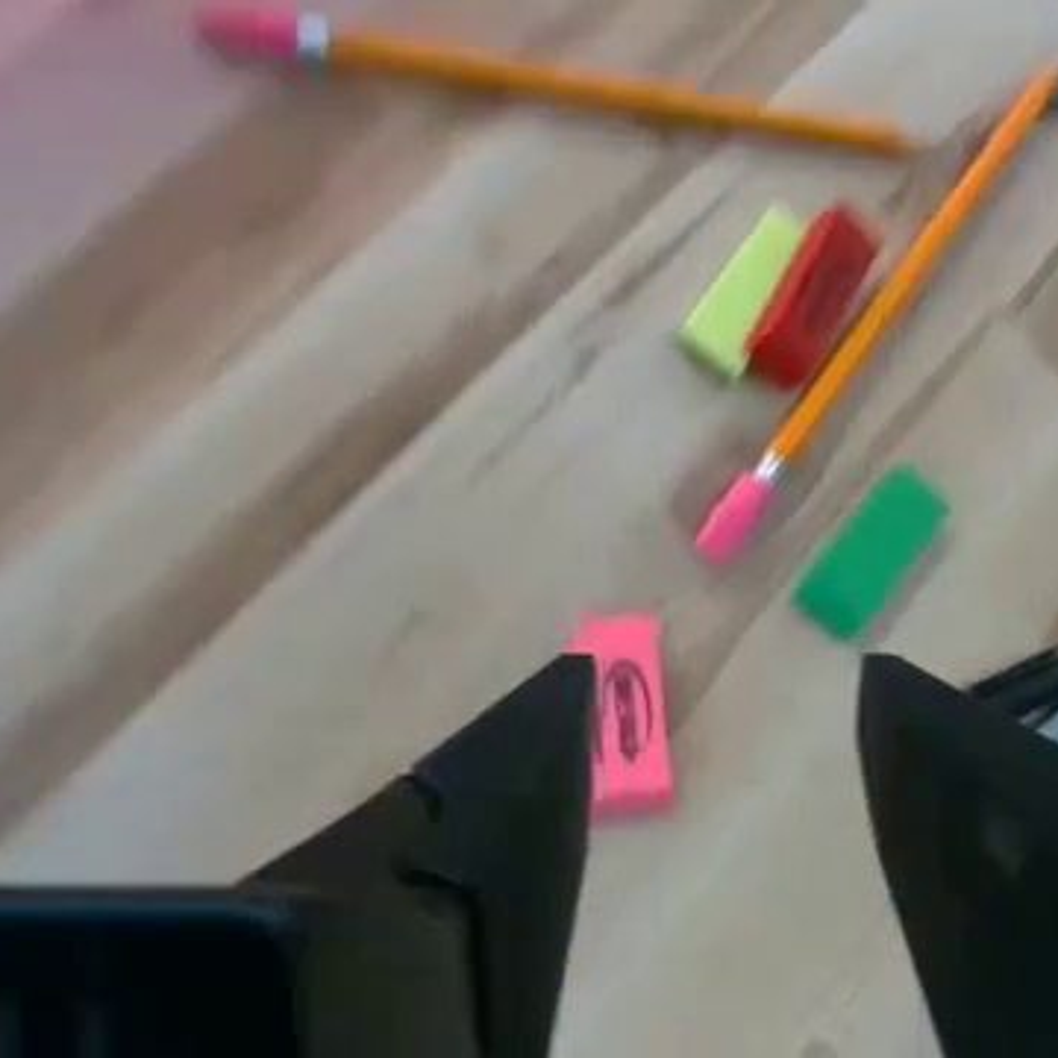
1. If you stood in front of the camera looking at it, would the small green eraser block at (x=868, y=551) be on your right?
No
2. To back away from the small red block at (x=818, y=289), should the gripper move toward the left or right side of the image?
Left
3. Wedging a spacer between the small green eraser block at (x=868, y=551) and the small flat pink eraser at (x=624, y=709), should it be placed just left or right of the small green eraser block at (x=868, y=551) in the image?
Left
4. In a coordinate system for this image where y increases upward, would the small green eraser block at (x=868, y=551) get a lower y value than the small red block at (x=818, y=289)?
Yes
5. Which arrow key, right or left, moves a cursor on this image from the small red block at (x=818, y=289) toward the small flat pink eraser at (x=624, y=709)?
Left
